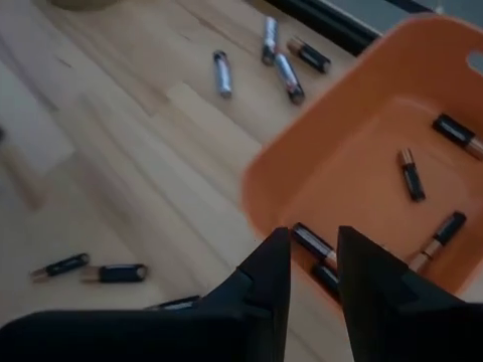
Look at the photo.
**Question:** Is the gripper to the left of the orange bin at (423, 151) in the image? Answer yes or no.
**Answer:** yes

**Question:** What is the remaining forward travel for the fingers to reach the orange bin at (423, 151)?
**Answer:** Around 171 millimeters to go.

